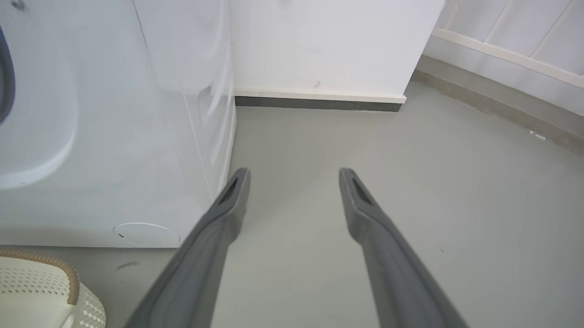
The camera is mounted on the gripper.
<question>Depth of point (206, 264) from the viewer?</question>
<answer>67 mm</answer>
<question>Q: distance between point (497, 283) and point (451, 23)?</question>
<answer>1261 mm</answer>
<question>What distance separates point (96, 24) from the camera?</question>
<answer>169 mm</answer>
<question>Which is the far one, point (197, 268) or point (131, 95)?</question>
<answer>Point (131, 95)</answer>
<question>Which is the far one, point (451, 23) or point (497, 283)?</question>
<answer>Point (451, 23)</answer>
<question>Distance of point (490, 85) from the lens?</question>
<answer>1118 mm</answer>
